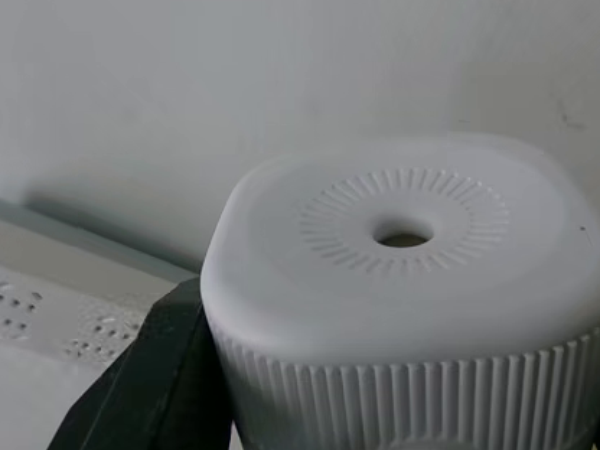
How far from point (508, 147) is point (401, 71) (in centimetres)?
9.8

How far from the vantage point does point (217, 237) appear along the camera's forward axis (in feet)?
0.27

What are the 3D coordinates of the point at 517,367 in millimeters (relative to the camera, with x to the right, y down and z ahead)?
(24, 16, 61)

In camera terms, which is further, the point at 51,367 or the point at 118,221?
the point at 51,367

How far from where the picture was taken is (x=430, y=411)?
0.209 feet

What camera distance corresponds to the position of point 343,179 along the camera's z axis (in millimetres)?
93

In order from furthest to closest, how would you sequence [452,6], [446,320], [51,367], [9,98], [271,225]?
[51,367], [9,98], [452,6], [271,225], [446,320]

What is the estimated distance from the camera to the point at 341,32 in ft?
0.59

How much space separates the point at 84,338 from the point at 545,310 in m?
0.25

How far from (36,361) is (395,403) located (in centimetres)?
31.5

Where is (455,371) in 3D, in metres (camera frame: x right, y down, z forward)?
(0.017, 0.016, 0.061)

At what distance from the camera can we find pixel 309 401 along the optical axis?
6.6cm

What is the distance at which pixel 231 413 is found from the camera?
83 millimetres

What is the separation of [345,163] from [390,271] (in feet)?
0.11

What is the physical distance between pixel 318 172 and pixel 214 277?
30 millimetres

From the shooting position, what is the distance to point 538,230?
0.07m

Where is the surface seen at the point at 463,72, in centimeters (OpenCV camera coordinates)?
(5.5, -5.1, 18.3)

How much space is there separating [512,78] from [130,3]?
0.421 ft

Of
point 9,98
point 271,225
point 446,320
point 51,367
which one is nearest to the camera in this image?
point 446,320

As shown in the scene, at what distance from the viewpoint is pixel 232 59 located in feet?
0.64

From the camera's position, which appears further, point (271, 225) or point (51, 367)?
point (51, 367)

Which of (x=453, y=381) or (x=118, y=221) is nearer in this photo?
(x=453, y=381)

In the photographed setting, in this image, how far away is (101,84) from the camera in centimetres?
21.0
